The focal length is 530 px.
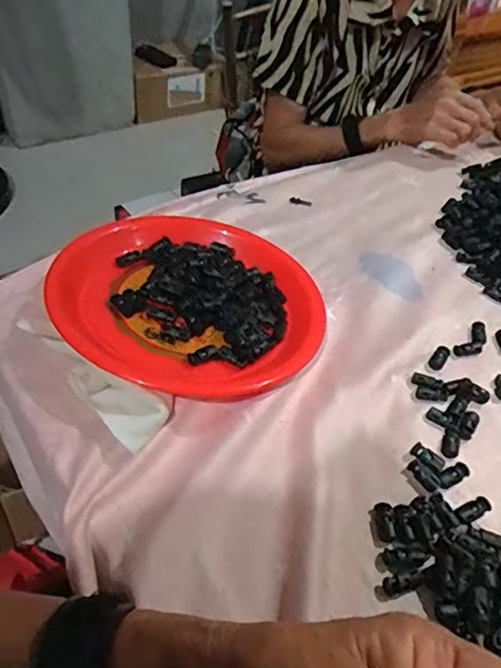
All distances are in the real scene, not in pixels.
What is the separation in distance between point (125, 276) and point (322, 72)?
55.1 cm

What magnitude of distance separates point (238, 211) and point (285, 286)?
150 mm

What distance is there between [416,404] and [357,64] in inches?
25.29

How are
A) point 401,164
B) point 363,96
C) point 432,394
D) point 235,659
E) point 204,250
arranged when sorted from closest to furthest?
1. point 235,659
2. point 432,394
3. point 204,250
4. point 401,164
5. point 363,96

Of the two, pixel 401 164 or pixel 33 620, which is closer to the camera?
pixel 33 620

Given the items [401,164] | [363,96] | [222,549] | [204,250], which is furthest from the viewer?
[363,96]

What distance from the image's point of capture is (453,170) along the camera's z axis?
0.775 metres

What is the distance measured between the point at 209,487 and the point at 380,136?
0.645 metres

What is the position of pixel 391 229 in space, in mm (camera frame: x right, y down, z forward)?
(172, -127, 653)

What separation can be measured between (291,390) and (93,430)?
0.561ft

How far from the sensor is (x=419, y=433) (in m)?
0.454

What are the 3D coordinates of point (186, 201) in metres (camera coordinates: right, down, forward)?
(-0.080, -0.164, 0.654)

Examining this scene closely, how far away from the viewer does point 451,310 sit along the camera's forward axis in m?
0.566

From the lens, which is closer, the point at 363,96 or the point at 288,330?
the point at 288,330

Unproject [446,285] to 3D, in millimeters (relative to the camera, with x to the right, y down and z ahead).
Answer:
(218, -54, 597)

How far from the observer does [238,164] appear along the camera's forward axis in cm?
109.9

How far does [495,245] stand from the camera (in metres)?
0.622

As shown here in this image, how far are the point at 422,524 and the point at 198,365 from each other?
0.707 ft

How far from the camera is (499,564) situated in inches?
14.77

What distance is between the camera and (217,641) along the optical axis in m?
0.229

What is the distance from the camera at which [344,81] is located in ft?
2.910

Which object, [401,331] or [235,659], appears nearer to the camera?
[235,659]

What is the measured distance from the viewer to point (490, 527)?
1.320ft
